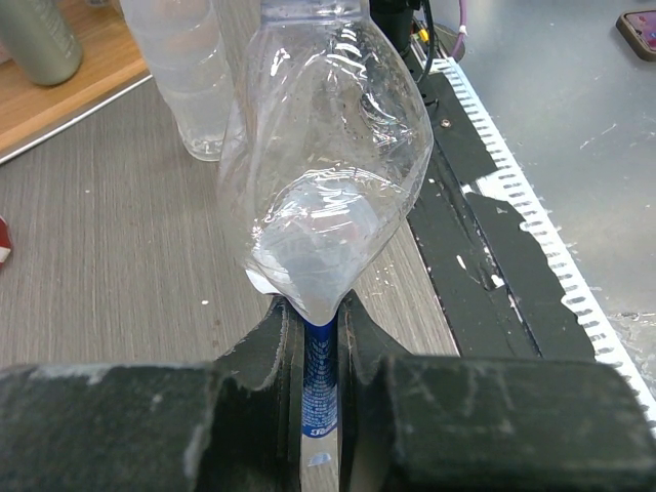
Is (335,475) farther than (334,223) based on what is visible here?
Yes

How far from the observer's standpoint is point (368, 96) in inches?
3.92

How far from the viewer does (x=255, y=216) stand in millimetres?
100

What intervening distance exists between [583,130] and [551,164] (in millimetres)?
64

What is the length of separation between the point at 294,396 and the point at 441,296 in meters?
0.263

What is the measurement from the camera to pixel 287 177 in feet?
0.326

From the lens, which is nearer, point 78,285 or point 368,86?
point 368,86

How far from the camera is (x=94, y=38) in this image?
1.546 feet

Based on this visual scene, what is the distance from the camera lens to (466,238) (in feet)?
1.190

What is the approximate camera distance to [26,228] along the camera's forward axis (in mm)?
369

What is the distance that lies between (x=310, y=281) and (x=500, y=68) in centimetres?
47.2

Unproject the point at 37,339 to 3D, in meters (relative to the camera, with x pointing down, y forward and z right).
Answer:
(0.074, 0.321, -0.235)

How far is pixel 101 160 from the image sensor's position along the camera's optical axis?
405 millimetres

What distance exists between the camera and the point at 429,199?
38.2cm

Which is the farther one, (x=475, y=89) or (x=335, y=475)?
(x=475, y=89)

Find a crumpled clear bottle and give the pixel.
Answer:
(328, 174)

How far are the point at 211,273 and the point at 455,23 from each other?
0.434 m

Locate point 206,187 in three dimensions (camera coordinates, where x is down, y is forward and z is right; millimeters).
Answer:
(-59, 389, -119)
